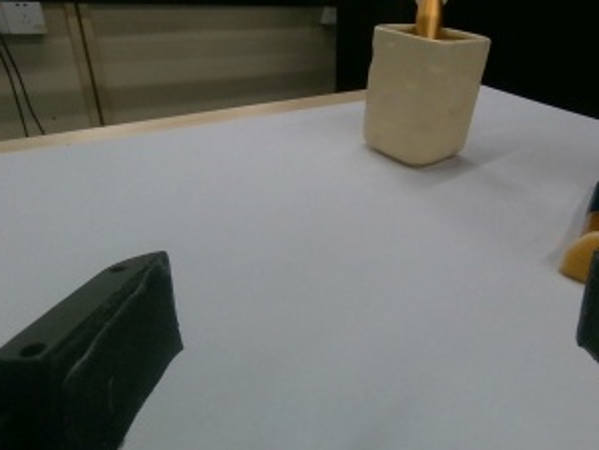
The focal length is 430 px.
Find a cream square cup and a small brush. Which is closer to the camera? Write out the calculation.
Cream square cup: pixel (426, 72), depth: about 34.6 cm
Small brush: pixel (578, 255), depth: about 26.8 cm
Compare the depths: 26.8 < 34.6
Closer to the camera: small brush
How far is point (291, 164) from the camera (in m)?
0.380
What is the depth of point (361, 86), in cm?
139.0
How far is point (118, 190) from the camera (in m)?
0.318
